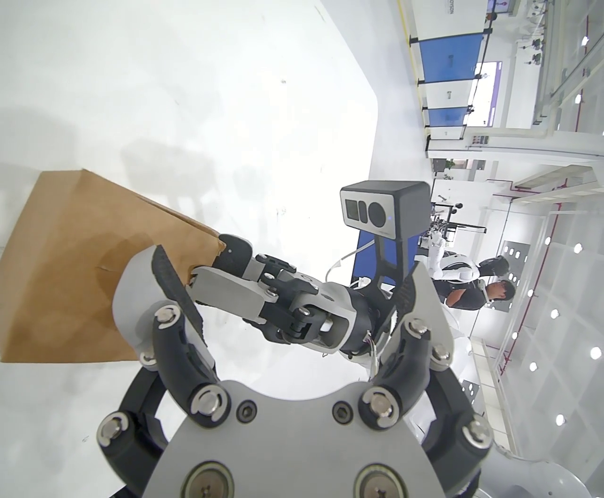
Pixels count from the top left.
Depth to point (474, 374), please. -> 644.3 centimeters
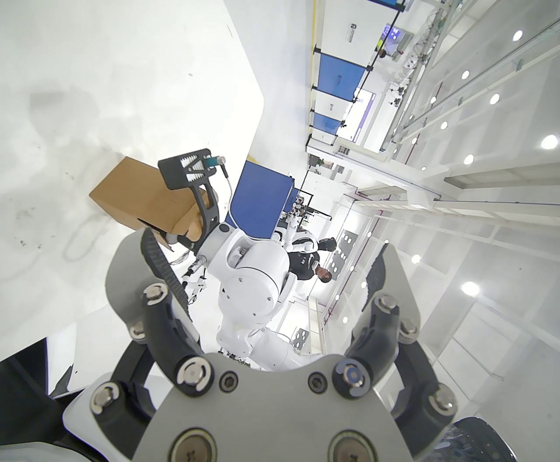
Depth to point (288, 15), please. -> 214.3 centimeters
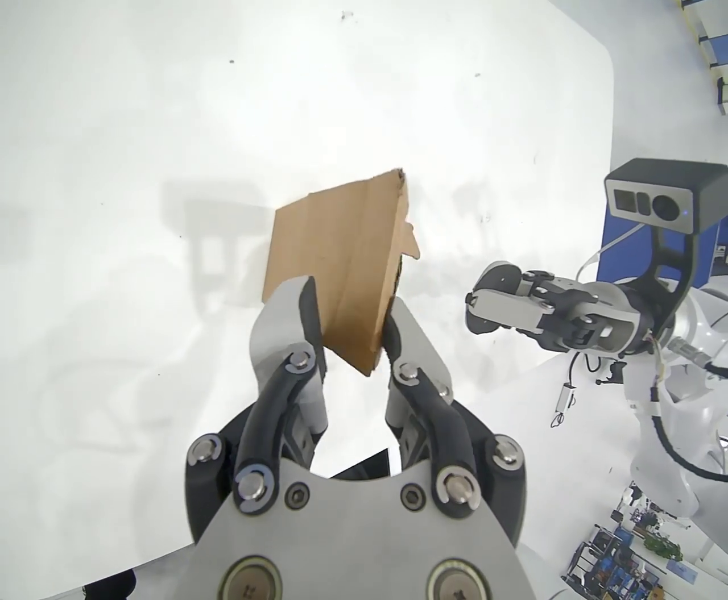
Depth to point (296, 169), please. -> 22.9 centimeters
